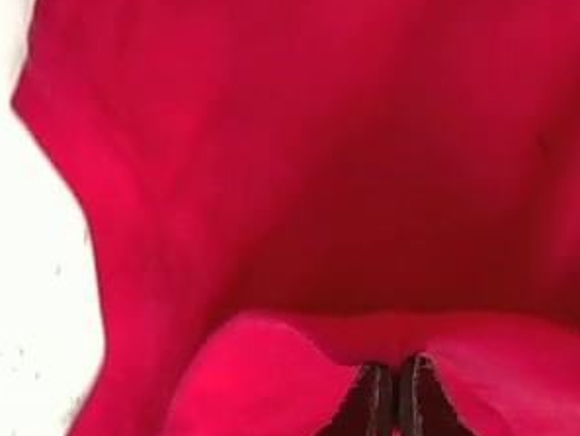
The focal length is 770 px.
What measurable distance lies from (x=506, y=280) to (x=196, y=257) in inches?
3.93

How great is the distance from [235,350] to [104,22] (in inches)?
4.36

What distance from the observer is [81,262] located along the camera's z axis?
0.257 m

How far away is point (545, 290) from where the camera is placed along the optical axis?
24.2cm

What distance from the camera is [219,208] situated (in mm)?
237

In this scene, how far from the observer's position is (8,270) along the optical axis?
26.2 centimetres

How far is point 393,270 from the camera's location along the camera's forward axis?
0.244 m

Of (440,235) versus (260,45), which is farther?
(440,235)

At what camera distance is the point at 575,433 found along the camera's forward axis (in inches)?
10.49

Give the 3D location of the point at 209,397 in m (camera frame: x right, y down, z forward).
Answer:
(-0.027, 0.062, 0.267)

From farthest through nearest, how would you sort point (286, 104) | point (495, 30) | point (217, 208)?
point (217, 208), point (286, 104), point (495, 30)

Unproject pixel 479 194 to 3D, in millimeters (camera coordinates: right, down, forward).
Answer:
(56, -7, 223)

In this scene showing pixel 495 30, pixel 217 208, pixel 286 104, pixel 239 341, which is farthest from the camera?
pixel 239 341

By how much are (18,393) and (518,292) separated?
0.186 meters

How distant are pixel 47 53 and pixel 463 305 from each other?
0.144 metres

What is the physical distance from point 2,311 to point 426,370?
0.610 feet

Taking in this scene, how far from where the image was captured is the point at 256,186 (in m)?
0.231

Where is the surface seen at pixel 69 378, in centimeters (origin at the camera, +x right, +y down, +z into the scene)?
(-7.9, 5.8, 28.8)

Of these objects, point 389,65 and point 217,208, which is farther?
point 217,208

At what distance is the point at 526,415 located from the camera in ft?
0.863

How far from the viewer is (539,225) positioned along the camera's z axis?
0.745ft

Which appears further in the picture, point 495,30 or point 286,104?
point 286,104

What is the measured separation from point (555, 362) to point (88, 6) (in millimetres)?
178
